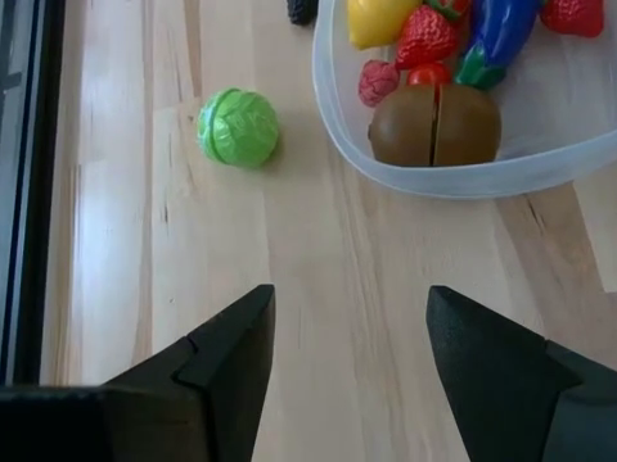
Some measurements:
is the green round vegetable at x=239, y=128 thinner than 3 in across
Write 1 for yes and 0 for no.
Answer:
1
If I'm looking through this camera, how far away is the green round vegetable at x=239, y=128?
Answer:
~0.246 m.
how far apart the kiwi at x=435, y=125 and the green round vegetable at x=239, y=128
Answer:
~0.113 m.
